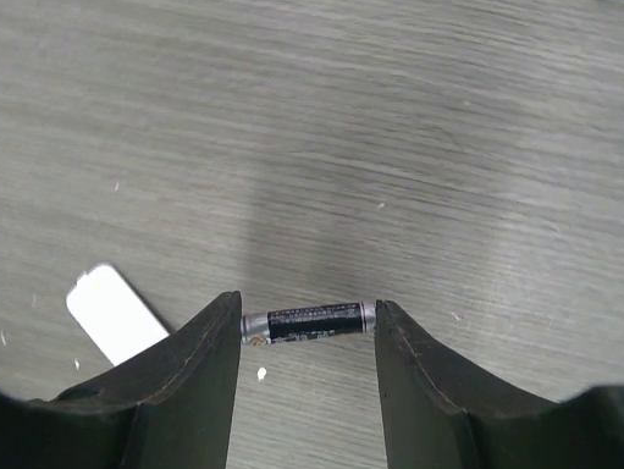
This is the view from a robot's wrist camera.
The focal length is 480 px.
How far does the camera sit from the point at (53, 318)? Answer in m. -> 0.202 m, roughly.
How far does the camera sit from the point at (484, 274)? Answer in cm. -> Roughly 18.3 cm from the viewpoint.
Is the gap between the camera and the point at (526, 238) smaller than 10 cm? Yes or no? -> no
